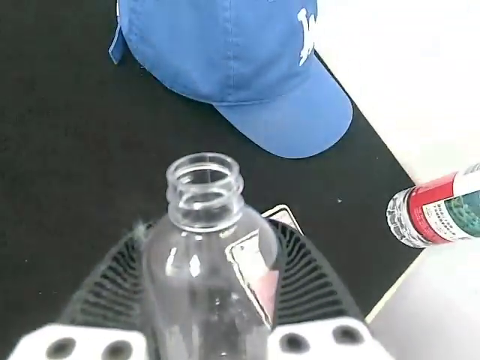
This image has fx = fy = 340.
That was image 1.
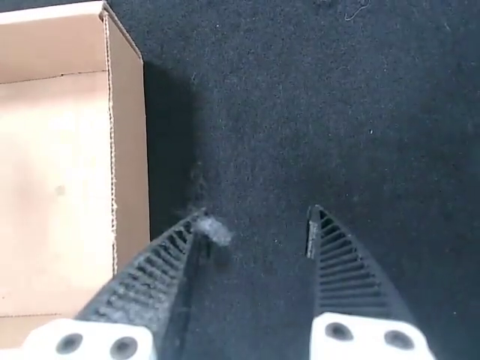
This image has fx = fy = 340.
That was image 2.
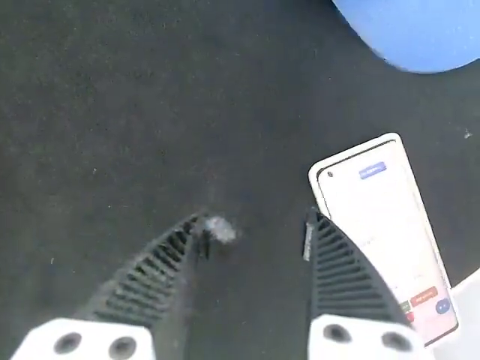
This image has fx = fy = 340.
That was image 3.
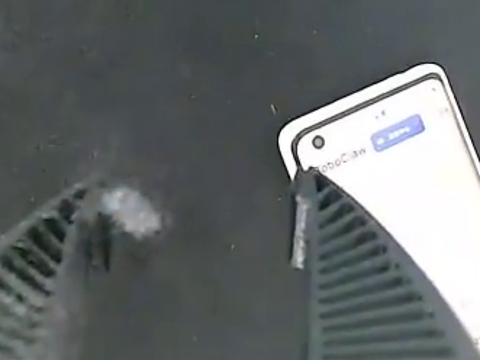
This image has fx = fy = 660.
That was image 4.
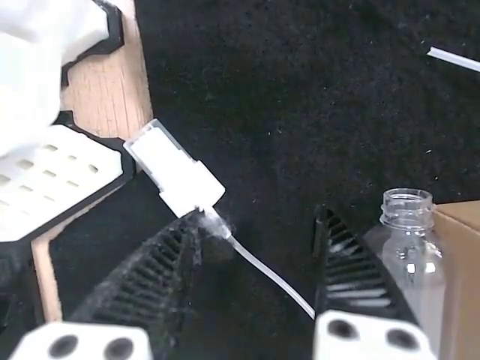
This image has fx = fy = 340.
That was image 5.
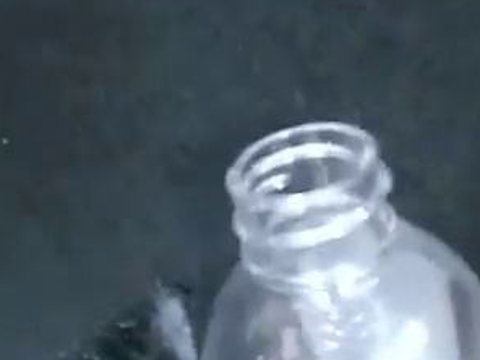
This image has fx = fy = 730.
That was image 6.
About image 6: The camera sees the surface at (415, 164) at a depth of 11 cm.
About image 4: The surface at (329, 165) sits 26 cm from the camera.
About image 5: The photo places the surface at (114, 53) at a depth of 15 cm.
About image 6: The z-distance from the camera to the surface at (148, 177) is 12 cm.
